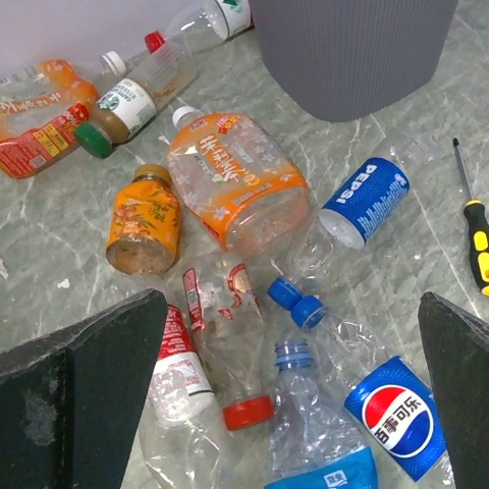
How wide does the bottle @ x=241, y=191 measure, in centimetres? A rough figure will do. About 11 cm, judging by the image.
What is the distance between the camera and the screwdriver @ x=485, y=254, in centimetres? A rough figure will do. Its depth is about 41 cm.
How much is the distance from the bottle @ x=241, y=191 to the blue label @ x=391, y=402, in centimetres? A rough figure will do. 22 cm
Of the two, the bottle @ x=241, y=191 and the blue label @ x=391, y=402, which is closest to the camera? I'd say the blue label.
